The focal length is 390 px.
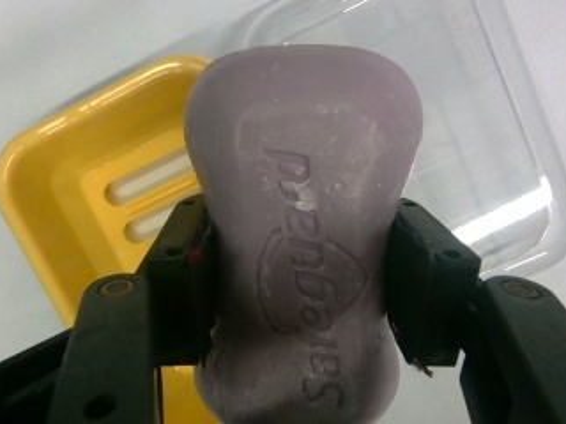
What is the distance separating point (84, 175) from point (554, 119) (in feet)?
0.62

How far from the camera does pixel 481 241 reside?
166mm

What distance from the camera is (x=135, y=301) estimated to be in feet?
0.21

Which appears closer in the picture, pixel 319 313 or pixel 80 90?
pixel 319 313

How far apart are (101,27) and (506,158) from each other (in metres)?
0.17

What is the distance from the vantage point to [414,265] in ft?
0.25

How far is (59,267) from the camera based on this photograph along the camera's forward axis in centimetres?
13.1

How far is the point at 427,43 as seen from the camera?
0.15m

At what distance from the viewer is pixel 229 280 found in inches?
3.05

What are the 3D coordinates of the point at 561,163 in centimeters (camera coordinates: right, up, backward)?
(11.3, 2.0, -16.2)

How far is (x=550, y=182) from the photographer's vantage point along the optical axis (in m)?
0.16

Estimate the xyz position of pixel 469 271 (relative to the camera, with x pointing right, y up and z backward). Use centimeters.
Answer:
(3.3, -1.1, -7.0)

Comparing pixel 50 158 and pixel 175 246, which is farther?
pixel 50 158

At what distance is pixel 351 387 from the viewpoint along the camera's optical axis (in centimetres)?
7.4

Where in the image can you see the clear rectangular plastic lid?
(485, 151)

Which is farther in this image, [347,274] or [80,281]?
[80,281]

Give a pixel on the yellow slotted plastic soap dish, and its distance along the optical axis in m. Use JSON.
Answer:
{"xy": [75, 204], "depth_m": 0.146}

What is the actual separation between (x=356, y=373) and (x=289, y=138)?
0.05 meters
